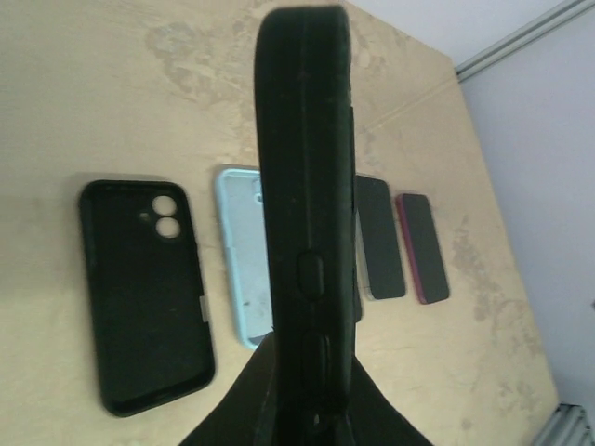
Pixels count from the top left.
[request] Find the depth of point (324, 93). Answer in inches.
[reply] 1.7 in
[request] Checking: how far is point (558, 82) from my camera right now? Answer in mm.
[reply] 686 mm
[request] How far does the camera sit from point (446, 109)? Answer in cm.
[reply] 67.8 cm
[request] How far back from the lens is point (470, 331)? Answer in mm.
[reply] 516 mm
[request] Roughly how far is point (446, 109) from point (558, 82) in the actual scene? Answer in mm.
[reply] 225 mm
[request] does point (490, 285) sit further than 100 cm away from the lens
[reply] No
